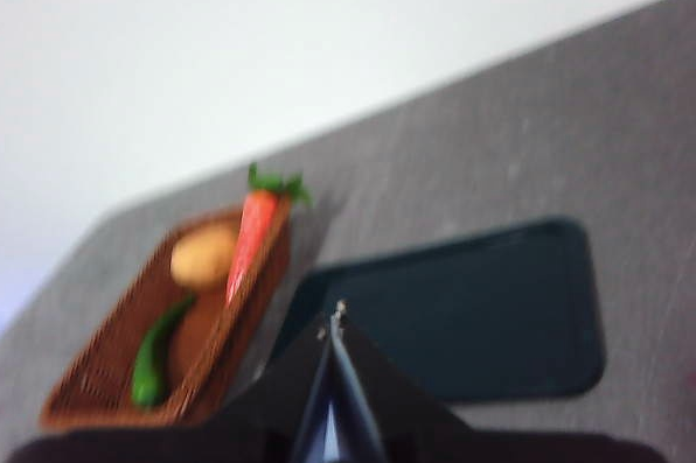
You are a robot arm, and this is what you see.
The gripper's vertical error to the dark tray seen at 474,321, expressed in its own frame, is 133 millimetres down.
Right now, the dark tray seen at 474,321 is 278 millimetres from the gripper tips.
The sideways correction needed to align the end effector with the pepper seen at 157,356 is 172 millimetres to the left.
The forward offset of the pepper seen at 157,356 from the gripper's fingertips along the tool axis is 325 millimetres.
